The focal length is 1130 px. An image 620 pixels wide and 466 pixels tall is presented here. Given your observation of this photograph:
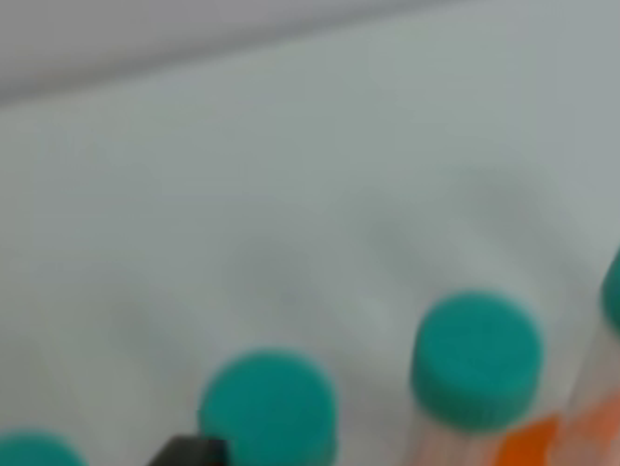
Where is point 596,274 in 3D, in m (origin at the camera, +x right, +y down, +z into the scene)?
(0.089, 0.013, 0.347)

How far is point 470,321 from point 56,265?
190mm

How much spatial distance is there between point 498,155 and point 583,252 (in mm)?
48

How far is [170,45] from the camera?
396mm

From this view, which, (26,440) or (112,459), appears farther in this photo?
(112,459)

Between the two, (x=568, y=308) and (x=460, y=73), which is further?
(x=460, y=73)

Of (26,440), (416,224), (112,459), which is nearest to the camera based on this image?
(26,440)

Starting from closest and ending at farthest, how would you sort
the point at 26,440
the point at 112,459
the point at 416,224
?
the point at 26,440, the point at 112,459, the point at 416,224

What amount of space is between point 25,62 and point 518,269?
17.3 centimetres

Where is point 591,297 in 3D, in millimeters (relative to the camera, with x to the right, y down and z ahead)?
(86, 20, 341)

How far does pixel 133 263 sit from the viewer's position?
34.1cm

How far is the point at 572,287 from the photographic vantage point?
1.124 feet

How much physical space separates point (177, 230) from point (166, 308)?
0.030 m

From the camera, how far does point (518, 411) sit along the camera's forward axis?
6.91 inches

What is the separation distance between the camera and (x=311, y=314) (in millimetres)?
332

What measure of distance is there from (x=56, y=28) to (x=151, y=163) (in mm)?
53

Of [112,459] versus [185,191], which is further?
[185,191]

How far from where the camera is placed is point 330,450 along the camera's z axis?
0.171m

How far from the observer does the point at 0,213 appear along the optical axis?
352 millimetres

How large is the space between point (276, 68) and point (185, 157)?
0.176ft

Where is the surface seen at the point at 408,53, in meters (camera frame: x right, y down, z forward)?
(0.036, -0.066, 0.410)

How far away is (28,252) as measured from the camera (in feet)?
1.125

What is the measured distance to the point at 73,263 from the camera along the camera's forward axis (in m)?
0.340
